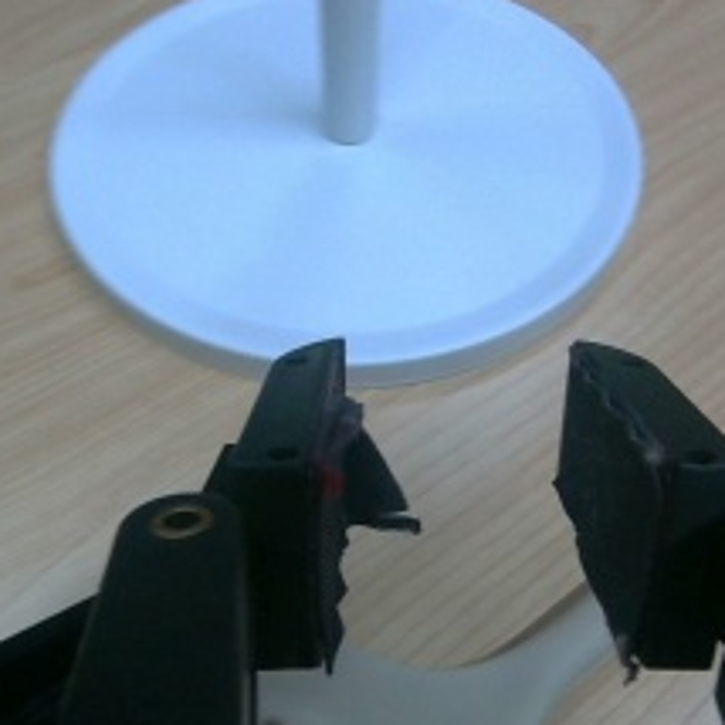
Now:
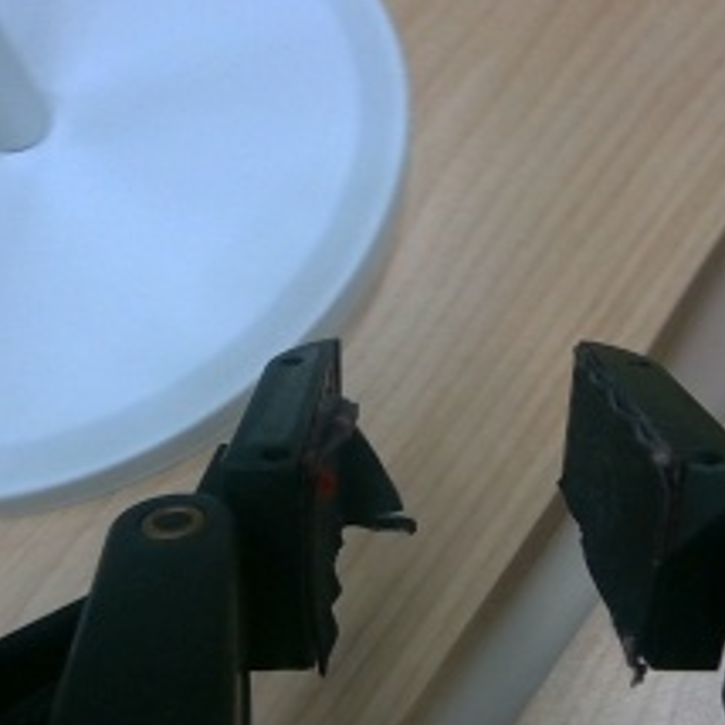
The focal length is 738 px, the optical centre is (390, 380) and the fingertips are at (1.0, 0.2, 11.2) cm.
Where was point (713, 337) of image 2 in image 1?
out of view
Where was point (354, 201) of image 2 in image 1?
[588, 239]
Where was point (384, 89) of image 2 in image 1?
[626, 170]
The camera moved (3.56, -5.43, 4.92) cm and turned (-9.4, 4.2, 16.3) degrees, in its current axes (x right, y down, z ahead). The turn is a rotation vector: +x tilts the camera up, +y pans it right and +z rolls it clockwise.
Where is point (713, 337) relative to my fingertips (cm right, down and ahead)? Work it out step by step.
In image 1: out of view, so can't triangulate
Estimated depth ≈ 17.4 cm
Right of the camera = (x - centre x) × depth / focal length = (713 - 390) × 17.4 / 738 = 7.6 cm
Down from the camera = (y - centre y) × depth / focal length = (337 - 380) × 17.4 / 738 = -1.0 cm
Offset = (right, down, depth) - fingertips = (7.6, -1.0, 17.4) - (1.0, 0.2, 11.2) = (6.6, -1.2, 6.2) cm
If I closed now, would that point be between the fingertips? no
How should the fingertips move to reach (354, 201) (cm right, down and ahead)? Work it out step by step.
In image 1: (588, 239)
Lens distortion: small
With the camera's turn undone = (588, 239) rotated by (9.4, -4.2, -16.3) degrees = (474, 68)
Shift in y = 68 - 201 = -133 px
Pixels from centre = 68 - 380 = -312 px
Depth = (focal length × move down - pixels from centre × move ahead) / shift = (738 × (-5.43) - (-312) × 4.92) / (-133) = (-4007.34 - (-1535.04)) / (-133) = -2472.3 / (-133) = 18.6 cm
Right of the camera = (x - centre x) × depth / focal length = (354 - 390) × 18.6 / 738 = -0.9 cm
Down from the camera = (y - centre y) × depth / focal length = (201 - 380) × 18.6 / 738 = -4.5 cm
Offset = (right, down, depth) - fingertips = (-0.9, -4.5, 18.6) - (1.0, 0.2, 11.2) = (-1.9, -4.7, 7.4) cm
If I closed now, would that point be between the fingertips? no
